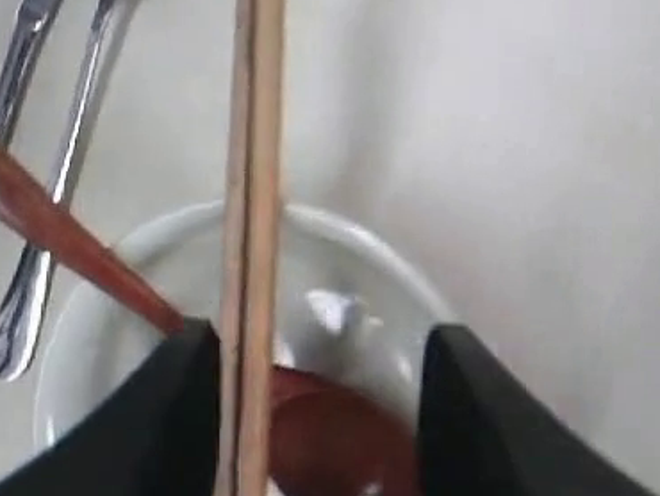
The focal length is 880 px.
(1) Compute the depth of the point at 24,177 in camera coordinates. Give it in cm.
Solution: ~22.1 cm.
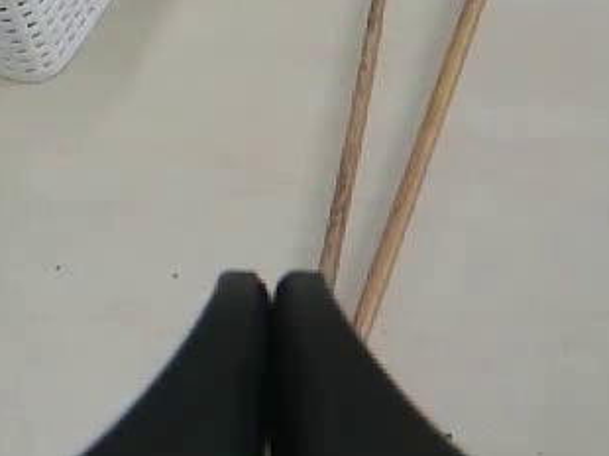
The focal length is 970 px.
(2) Compute the depth of the point at 276,344 in camera coordinates. Give it in cm.
Solution: ~9.9 cm.
